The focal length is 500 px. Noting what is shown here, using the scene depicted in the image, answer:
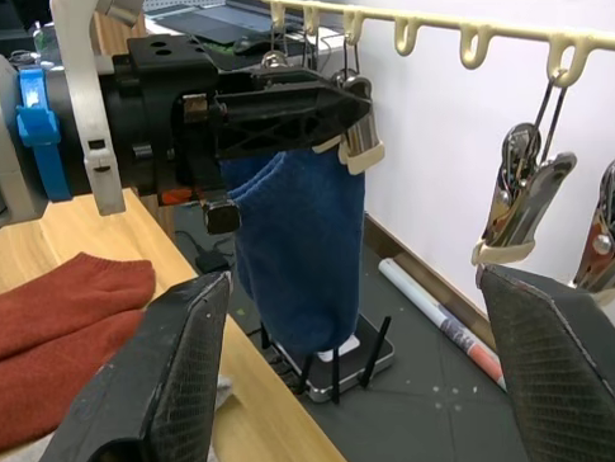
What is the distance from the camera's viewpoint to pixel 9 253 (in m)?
0.485

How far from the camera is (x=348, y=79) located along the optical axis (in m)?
0.228

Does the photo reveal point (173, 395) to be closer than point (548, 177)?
Yes

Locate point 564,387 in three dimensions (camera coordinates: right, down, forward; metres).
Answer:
(0.038, 0.023, 0.072)

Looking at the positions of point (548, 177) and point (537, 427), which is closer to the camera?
point (537, 427)

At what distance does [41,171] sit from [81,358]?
0.772ft

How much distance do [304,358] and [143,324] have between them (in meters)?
0.986

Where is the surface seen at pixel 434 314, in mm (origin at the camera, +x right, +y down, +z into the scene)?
(304, 199, 1187)

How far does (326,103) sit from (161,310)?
14.9 centimetres

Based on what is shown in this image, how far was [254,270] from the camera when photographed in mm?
329

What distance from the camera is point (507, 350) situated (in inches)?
3.74

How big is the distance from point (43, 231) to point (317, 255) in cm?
34.2

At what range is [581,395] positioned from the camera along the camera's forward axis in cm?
6.8

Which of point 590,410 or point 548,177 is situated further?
point 548,177

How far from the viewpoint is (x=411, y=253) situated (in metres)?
1.299

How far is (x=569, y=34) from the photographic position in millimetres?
147

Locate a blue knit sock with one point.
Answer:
(294, 245)

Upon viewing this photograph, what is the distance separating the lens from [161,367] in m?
0.069
